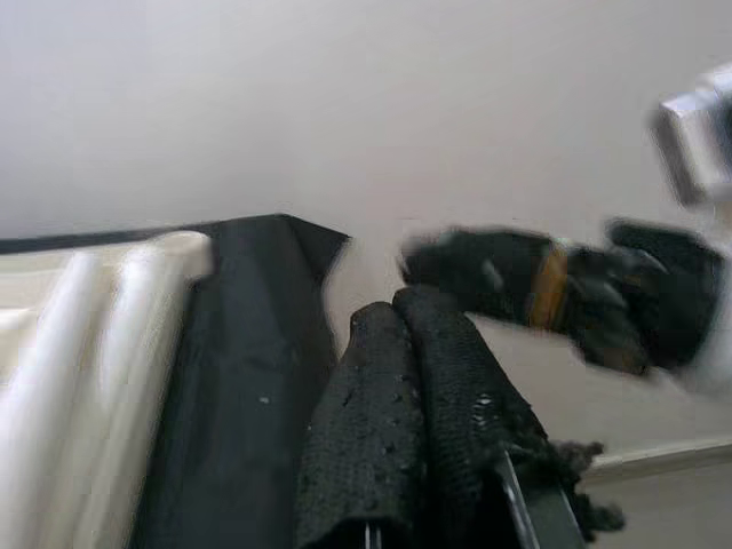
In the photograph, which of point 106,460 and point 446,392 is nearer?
point 446,392

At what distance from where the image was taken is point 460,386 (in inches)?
2.51

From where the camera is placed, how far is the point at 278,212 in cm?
62.4

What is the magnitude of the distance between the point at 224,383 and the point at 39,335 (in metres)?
0.118

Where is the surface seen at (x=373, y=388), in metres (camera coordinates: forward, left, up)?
(0.064, -0.001, -0.016)

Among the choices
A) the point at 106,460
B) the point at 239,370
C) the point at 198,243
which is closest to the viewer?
the point at 106,460

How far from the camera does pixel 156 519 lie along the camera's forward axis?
0.234m

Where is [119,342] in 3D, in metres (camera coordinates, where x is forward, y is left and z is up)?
(0.307, 0.165, -0.047)

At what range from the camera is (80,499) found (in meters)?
0.204

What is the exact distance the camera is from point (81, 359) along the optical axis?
0.271 metres

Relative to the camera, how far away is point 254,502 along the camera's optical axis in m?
0.239

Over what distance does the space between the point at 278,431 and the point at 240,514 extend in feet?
0.196

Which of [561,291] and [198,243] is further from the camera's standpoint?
[198,243]

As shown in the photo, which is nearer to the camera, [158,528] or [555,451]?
[555,451]

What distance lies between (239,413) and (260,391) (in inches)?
0.98

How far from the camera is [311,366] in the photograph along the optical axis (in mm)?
363

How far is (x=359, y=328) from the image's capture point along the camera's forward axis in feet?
0.269

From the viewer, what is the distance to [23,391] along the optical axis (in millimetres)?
233

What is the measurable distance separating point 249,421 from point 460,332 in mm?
252

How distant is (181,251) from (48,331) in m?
0.189

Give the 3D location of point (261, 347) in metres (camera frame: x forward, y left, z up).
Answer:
(0.374, 0.086, -0.061)

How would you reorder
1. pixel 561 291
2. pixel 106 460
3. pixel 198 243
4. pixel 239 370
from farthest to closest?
1. pixel 198 243
2. pixel 239 370
3. pixel 106 460
4. pixel 561 291

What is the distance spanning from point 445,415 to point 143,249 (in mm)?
433
